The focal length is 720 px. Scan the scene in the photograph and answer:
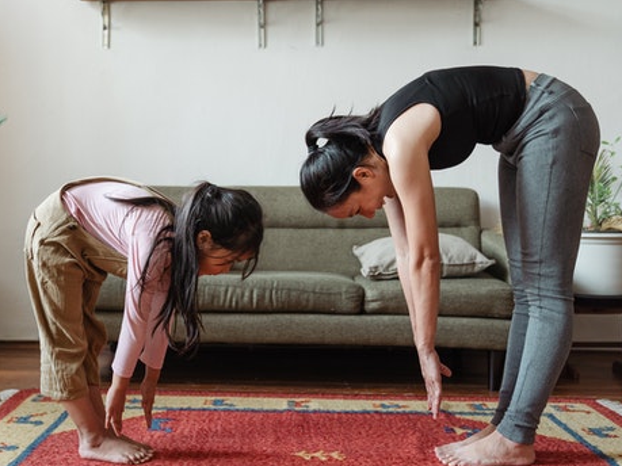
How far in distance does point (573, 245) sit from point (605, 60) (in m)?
1.98

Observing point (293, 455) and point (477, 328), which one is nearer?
point (293, 455)

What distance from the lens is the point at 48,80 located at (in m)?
3.22

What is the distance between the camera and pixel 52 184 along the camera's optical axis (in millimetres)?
3225

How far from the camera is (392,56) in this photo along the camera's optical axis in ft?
10.7

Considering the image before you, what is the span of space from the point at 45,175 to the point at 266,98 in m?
1.06

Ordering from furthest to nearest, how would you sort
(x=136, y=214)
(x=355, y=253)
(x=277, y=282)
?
(x=355, y=253) > (x=277, y=282) > (x=136, y=214)

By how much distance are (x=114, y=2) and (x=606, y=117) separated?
2.24 meters

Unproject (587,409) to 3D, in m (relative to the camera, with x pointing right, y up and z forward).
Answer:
(0.84, -0.54, 2.25)

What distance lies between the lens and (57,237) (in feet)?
5.18

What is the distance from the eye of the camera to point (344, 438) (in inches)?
73.9

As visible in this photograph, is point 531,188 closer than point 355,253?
Yes

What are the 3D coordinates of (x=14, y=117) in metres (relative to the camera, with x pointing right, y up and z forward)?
(-1.35, 0.53, 3.21)

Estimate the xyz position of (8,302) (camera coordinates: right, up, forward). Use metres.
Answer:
(-1.38, -0.32, 3.23)

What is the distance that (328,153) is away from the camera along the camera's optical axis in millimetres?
1524

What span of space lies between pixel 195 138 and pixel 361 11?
93 cm

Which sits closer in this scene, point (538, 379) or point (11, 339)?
point (538, 379)

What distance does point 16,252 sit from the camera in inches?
127

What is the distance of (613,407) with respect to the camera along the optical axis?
2.30 metres

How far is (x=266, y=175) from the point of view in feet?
10.8

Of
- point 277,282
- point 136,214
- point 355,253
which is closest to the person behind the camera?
point 136,214

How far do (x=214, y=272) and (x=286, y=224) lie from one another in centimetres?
150

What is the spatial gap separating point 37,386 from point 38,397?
0.22 m
